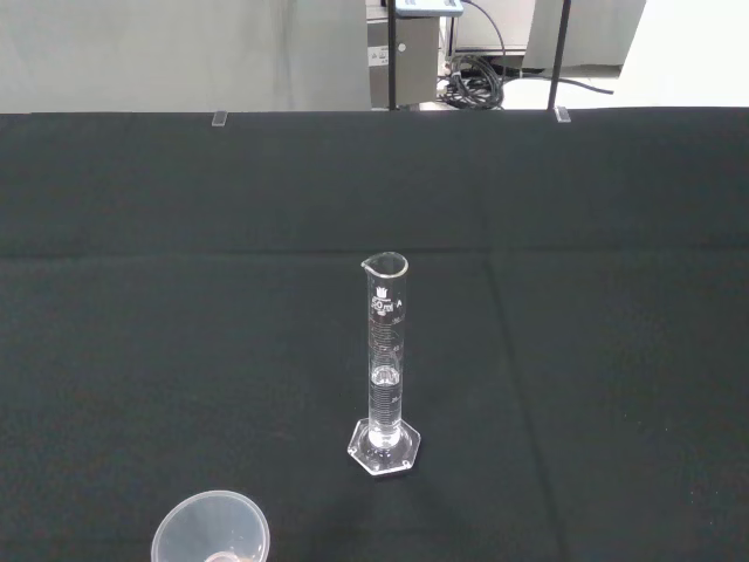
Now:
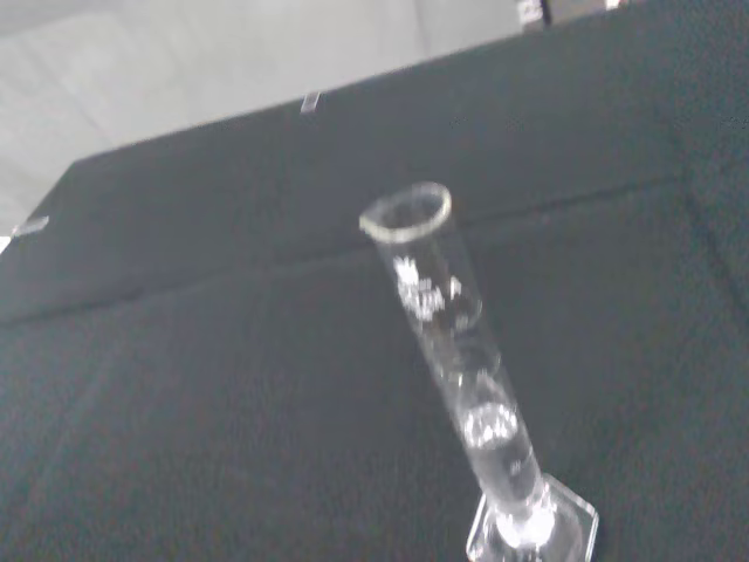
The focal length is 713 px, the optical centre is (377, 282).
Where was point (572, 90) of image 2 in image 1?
[427, 172]
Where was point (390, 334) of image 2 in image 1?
[296, 318]
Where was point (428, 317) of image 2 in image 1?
[383, 315]
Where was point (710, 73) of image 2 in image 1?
[514, 184]
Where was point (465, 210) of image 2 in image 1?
[350, 242]
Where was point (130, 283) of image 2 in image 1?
[72, 243]
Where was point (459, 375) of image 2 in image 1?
[385, 347]
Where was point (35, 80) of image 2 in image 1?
out of view
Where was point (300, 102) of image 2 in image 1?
[209, 117]
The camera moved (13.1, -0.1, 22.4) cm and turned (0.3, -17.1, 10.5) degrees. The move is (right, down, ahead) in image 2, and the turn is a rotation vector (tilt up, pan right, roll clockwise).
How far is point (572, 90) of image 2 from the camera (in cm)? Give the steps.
In image 1: (427, 172)
Lens distortion: small
With the camera's turn undone = (427, 172) rotated by (-0.3, 17.1, -10.5) degrees = (628, 141)
Parallax in x = 628 - 572 = 56 px
Pixels from centre = 628 - 377 = 251 px
Depth = (focal length × move right - pixels from centre × move ahead) / parallax = (713 × 13.1 - 251 × 22.4) / 56 = (9340.3 - 5622.4) / 56 = 3717.9 / 56 = 66.4 cm
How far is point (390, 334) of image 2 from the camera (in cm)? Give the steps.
In image 1: (296, 318)
Lens distortion: small
With the camera's turn undone = (296, 318) rotated by (-0.3, 17.1, -10.5) degrees = (518, 317)
Parallax in x = 518 - 390 = 128 px
Pixels from centre = 518 - 377 = 141 px
Depth = (focal length × move right - pixels from centre × move ahead) / parallax = (713 × 13.1 - 141 × 22.4) / 128 = (9340.3 - 3158.4) / 128 = 6181.9 / 128 = 48.3 cm
